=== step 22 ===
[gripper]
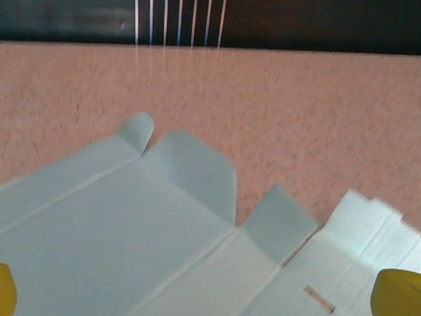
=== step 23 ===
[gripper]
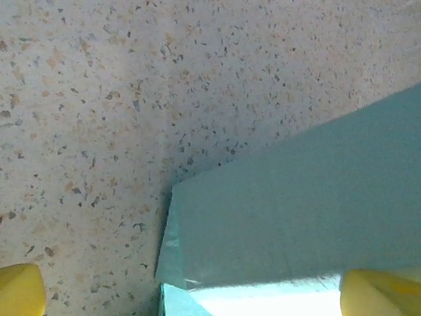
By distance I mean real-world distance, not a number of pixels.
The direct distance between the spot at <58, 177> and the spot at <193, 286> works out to 6.2cm.
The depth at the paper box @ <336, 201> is 10.0cm.
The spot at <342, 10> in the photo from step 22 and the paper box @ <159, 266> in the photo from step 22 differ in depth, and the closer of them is the paper box @ <159, 266> in the photo from step 22.
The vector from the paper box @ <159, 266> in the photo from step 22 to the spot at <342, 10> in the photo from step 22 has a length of 43.1cm.
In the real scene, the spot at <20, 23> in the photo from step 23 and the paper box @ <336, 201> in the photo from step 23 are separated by 10.8cm, point to point.
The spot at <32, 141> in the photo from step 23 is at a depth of 11.0cm.
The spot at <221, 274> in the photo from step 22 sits 22.9cm from the camera.
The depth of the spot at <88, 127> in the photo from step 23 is 12.4cm.
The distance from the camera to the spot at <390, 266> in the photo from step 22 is 23.9cm.
